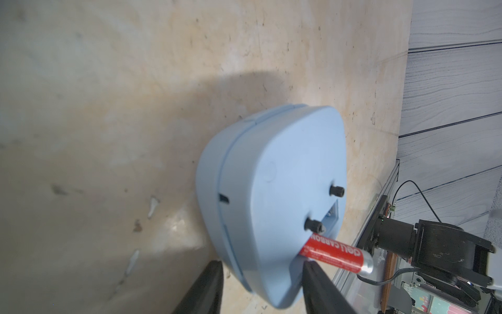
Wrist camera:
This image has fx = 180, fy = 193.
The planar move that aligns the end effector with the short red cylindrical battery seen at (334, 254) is 1.5 in to the right and 0.4 in up.
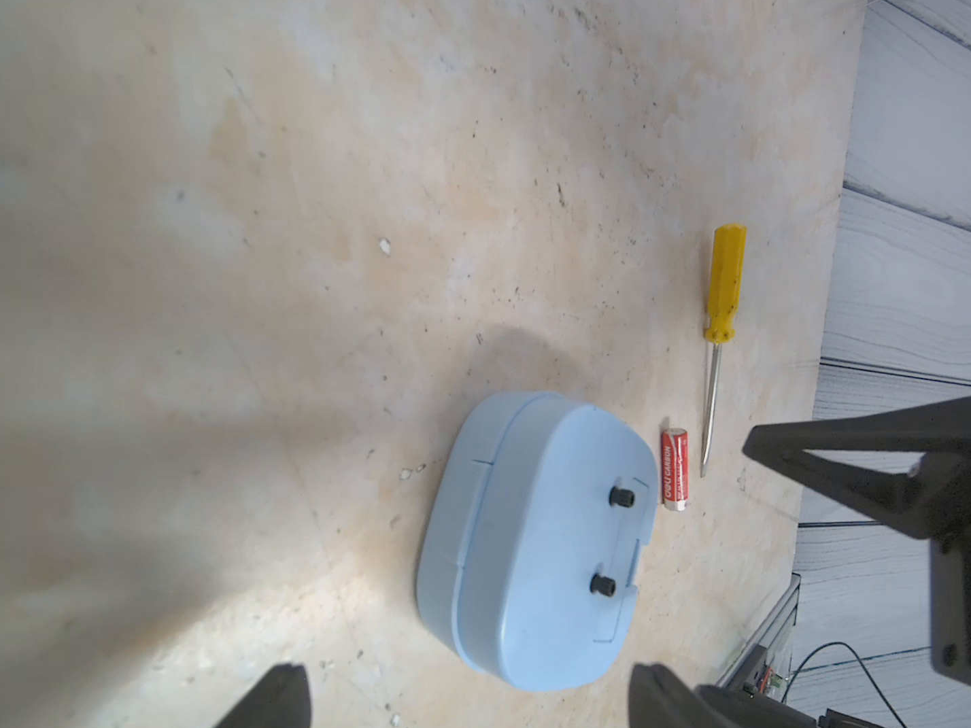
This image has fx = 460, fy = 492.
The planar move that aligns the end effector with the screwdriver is 6.7 in to the right and 1.0 in up.
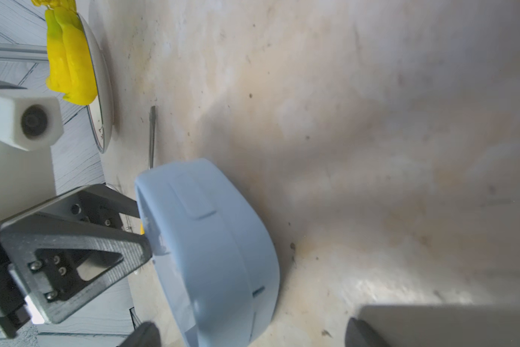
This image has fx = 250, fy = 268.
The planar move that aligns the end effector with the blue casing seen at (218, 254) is 0.6 in to the left and 0.7 in up.
